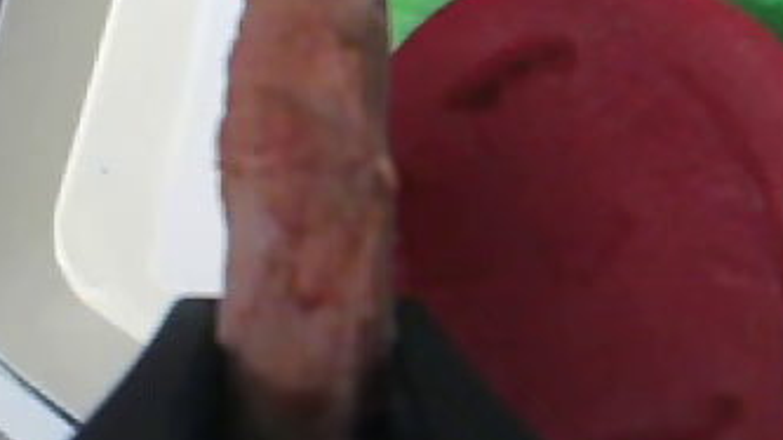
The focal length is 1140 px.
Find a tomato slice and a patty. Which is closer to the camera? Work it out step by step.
Tomato slice: at (626, 241), depth ≈ 16.4 cm
Patty: at (309, 177), depth ≈ 10.0 cm
Depths: 10.0 < 16.4
Answer: patty
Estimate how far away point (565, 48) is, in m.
0.167
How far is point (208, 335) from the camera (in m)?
0.107
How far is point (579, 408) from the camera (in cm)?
16.9
